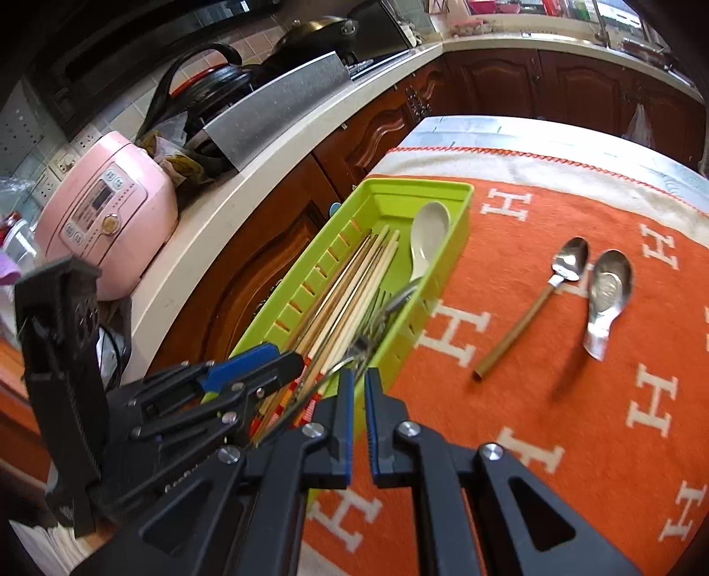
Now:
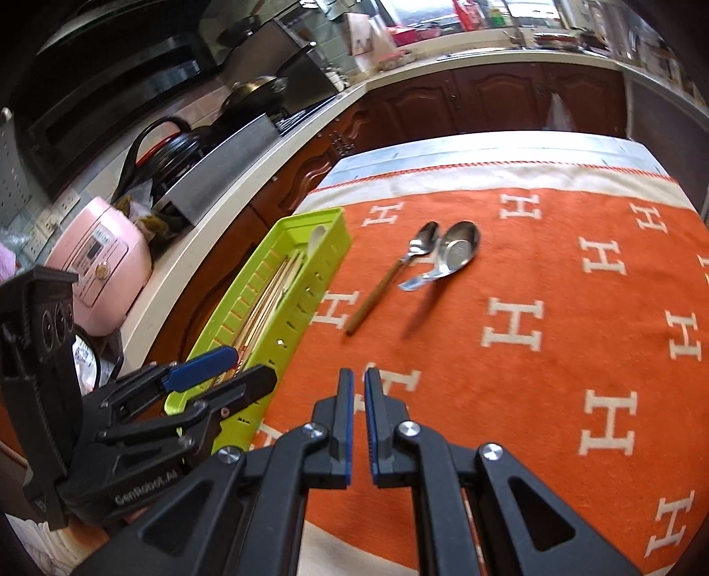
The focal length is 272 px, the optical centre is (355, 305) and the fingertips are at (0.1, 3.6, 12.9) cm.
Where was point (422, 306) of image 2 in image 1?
[572, 358]
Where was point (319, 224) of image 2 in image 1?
[430, 200]
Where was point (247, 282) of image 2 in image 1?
[317, 262]
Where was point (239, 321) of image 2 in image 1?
[300, 316]
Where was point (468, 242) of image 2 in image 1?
[619, 279]
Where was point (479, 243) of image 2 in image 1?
[632, 285]
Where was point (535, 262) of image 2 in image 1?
[674, 327]
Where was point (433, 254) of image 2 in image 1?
[582, 284]
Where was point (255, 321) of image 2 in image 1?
[326, 318]
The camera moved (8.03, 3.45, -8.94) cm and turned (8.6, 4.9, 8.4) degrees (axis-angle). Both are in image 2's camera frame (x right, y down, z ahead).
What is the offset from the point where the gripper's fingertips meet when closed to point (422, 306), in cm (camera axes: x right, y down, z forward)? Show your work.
Match in image 1: (572, 358)
Lens distortion: too large to triangulate
Estimated depth ≈ 23.1 cm
Right of the camera ≈ 5.9 cm
Down from the camera ≈ 0.1 cm
From the fingertips = (right, down, depth) − fingertips = (5.9, 0.1, 23.1) − (0.1, 3.6, 12.9) = (5.8, -3.5, 10.2) cm
Between the fingers? no
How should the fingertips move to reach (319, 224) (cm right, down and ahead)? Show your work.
Match in image 1: (430, 200)
Lens distortion: small
Without the rotation = (430, 200) rotated by (-8.6, -4.9, -8.4) degrees = (391, 238)
Shift in x = 391 − 319 = 72 px
Pixels from centre = 391 − 355 = 36 px
Depth = (focal length × move right − pixels from centre × move ahead) ÷ shift = (272 × 8.03 − 36 × (-8.94)) ÷ 72 = (2184.16 − (-321.84)) ÷ 72 = 2506 ÷ 72 = 34.8 cm
Right of the camera ≈ -4.8 cm
Down from the camera ≈ -10.7 cm
From the fingertips = (right, down, depth) − fingertips = (-4.8, -10.7, 34.8) − (0.1, 3.6, 12.9) = (-4.9, -14.3, 21.9) cm
Between the fingers? no
